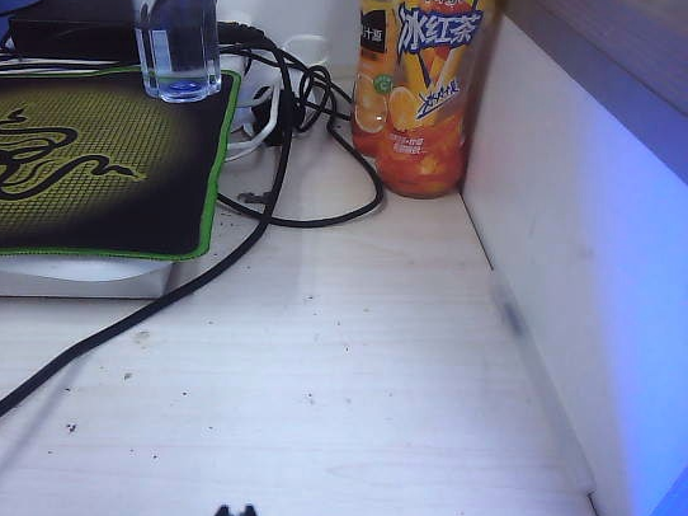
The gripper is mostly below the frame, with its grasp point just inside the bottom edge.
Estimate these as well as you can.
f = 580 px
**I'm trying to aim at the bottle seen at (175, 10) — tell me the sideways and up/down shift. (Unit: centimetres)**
Left: 7.2 centimeters; up: 3.6 centimeters

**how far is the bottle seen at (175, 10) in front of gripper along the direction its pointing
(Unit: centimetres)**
34.8 centimeters

